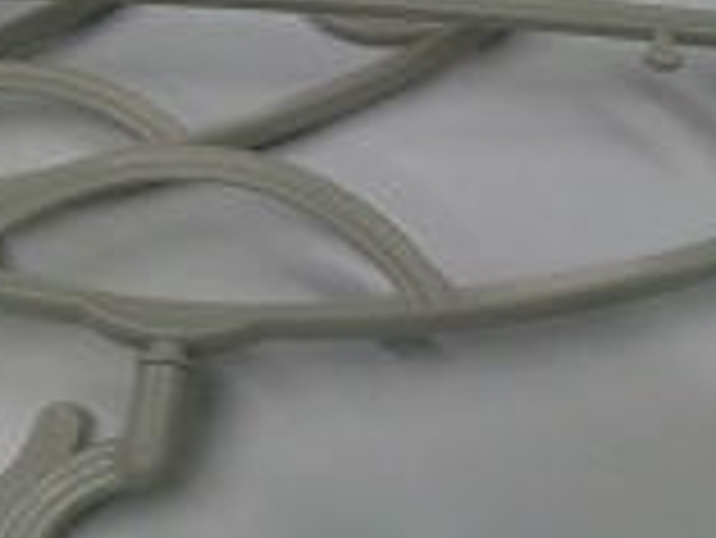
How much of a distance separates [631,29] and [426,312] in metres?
0.103

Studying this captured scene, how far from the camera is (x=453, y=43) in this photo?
289mm

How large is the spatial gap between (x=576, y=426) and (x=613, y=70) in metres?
0.116

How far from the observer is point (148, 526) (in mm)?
213

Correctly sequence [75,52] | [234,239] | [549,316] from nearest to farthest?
[549,316] → [234,239] → [75,52]

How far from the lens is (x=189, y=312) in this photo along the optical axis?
8.86 inches

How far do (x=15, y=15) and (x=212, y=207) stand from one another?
10.5cm

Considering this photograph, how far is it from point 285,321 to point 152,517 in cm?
5.1

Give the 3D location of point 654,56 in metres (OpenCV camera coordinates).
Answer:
(0.079, -0.057, 0.262)

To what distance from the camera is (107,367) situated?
23.5 centimetres

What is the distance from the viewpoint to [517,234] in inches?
10.06

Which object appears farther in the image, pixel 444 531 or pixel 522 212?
pixel 522 212

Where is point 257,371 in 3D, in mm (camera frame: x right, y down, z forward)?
(-24, 24, 234)

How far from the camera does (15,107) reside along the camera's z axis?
0.285 meters

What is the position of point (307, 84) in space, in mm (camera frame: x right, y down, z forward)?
(-15, -54, 288)

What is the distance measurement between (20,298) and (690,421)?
155mm

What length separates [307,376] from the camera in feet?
0.765

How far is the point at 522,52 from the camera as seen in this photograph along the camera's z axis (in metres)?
0.293

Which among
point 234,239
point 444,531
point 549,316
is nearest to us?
point 444,531

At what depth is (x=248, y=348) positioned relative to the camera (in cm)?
23.7

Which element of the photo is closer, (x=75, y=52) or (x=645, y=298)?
(x=645, y=298)

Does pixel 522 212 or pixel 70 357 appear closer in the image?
pixel 70 357
